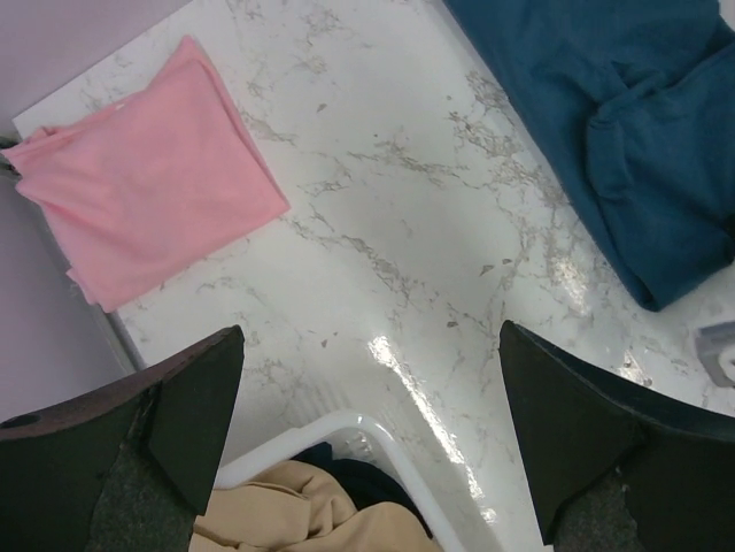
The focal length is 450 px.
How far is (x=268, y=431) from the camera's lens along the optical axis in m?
0.45

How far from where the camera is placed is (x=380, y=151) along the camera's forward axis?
1.460 feet

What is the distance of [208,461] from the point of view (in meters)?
0.12

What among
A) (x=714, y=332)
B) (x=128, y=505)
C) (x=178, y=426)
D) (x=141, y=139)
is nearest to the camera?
(x=128, y=505)

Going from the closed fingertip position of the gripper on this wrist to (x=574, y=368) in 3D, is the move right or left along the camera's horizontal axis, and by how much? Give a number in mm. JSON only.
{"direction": "right", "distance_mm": 47}

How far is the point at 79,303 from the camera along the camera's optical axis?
488mm

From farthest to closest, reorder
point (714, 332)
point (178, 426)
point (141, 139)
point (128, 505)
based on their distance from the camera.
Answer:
point (141, 139) > point (714, 332) > point (178, 426) > point (128, 505)

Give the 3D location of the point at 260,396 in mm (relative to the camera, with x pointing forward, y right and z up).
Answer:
(450, -114, -119)

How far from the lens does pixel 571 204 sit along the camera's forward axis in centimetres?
42.8

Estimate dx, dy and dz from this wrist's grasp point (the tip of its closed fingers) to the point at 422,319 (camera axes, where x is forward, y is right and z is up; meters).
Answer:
(0.289, 0.048, -0.022)

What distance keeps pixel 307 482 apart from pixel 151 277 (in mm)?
247

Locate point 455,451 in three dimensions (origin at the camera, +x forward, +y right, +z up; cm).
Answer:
(43.3, 7.8, -16.8)

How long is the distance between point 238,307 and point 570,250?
0.33 meters

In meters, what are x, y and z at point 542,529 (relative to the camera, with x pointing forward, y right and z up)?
(0.112, 0.042, -0.063)

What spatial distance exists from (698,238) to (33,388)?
60.8cm

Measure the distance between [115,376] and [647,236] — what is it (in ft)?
1.80

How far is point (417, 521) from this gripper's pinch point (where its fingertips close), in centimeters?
28.5

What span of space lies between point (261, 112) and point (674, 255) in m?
0.42

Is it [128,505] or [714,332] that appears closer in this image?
[128,505]

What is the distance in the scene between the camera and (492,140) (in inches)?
17.17

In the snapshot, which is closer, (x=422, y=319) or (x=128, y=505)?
(x=128, y=505)

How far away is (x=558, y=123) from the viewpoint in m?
0.41

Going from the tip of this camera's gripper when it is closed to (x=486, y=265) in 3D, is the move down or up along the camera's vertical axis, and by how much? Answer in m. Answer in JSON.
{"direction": "up", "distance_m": 0.031}

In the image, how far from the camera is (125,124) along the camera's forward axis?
1.430 ft

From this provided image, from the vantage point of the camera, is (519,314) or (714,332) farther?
(519,314)

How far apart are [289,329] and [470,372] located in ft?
0.59

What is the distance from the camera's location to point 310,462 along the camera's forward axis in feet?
1.31
